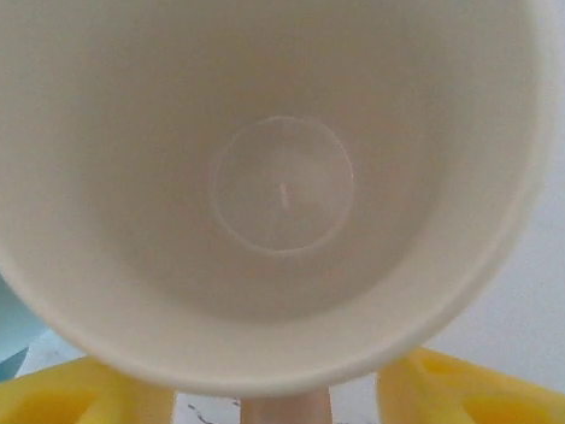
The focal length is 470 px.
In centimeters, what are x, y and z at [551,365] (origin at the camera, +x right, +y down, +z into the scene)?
(8.6, 4.9, 15.1)

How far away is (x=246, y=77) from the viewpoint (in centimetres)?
12.5

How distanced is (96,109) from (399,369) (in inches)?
2.91

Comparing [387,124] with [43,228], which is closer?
[43,228]

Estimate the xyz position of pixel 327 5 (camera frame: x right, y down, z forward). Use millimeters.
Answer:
(9, -42, 96)

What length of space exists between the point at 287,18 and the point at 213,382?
7.8 centimetres

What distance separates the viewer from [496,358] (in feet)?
0.501

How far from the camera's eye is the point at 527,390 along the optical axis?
7.1 centimetres

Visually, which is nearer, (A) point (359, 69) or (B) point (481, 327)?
(A) point (359, 69)

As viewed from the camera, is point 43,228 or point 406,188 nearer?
point 43,228

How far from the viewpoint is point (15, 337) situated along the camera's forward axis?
0.366 ft

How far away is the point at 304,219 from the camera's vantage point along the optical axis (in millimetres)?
150

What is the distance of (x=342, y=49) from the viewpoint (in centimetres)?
10.8

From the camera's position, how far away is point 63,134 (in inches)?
3.25

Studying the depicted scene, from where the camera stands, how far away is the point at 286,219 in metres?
0.151

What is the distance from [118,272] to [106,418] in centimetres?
2.5

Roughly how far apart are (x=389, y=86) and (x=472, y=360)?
9.8 centimetres

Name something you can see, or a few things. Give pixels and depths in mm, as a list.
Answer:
- cream mug [251, 147]: 152 mm
